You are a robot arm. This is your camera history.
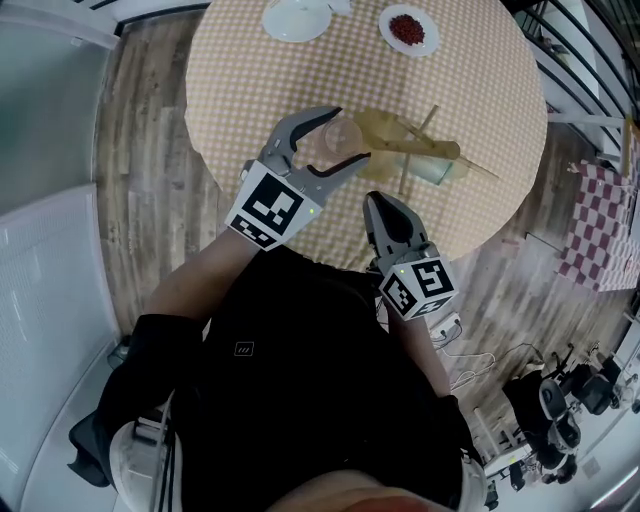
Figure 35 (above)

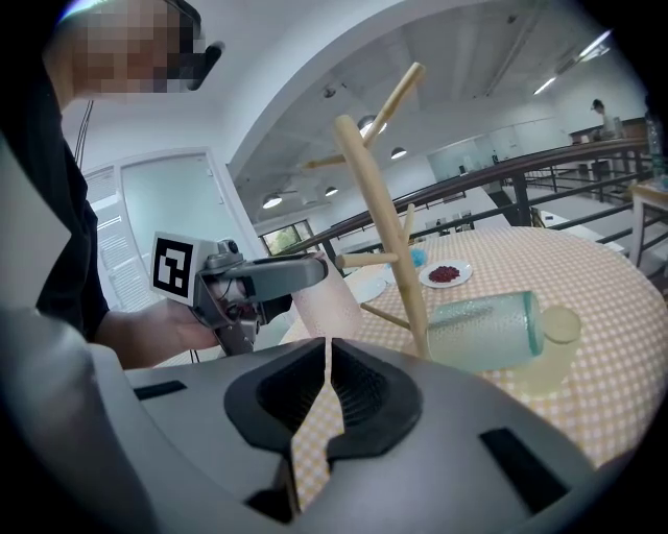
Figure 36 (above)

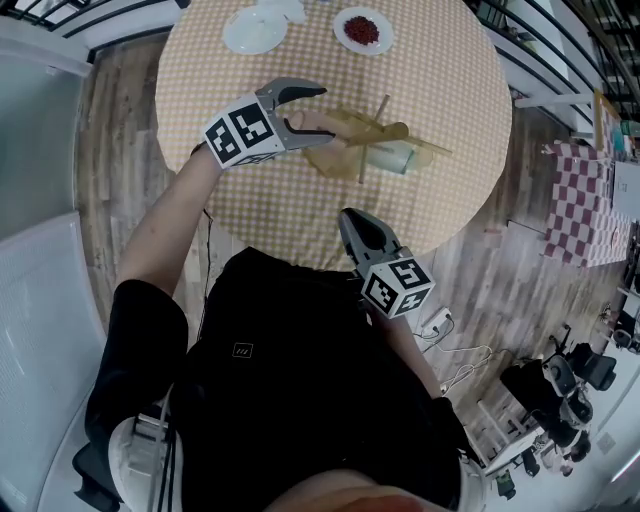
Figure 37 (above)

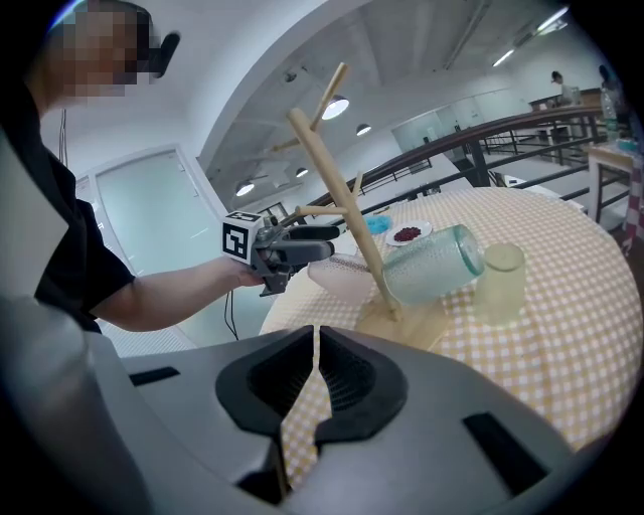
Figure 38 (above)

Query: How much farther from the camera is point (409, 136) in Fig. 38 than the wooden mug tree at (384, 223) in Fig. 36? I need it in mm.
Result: 4427 mm.
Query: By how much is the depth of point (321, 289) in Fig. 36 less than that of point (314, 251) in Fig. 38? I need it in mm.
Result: 36 mm.
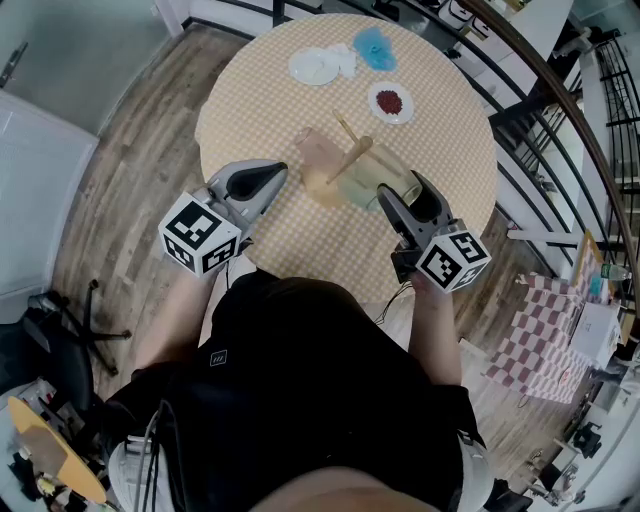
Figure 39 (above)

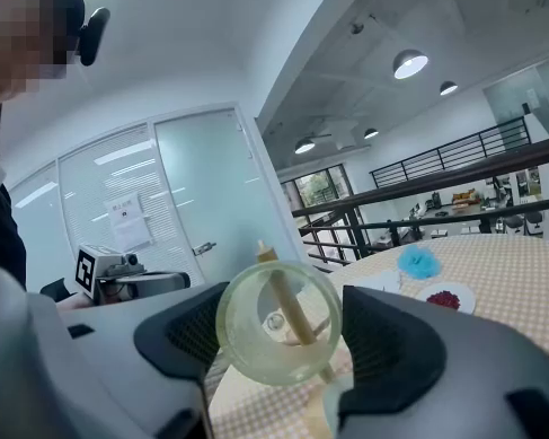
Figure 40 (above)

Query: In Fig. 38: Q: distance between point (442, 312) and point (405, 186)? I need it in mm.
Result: 7028 mm.
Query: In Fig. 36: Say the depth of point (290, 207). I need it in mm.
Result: 5530 mm.
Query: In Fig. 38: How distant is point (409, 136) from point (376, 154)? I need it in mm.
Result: 1515 mm.
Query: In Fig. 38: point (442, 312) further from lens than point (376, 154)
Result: Nope.
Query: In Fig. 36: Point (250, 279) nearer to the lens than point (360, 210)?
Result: Yep.
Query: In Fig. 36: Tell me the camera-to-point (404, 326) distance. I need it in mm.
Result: 170 mm.
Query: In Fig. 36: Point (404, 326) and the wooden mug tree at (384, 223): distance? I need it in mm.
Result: 126 mm.
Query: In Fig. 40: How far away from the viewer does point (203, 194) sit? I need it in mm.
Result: 1576 mm.
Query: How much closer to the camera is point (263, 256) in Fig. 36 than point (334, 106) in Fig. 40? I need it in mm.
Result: 2712 mm.
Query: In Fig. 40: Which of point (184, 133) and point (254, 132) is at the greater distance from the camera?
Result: Point (254, 132).
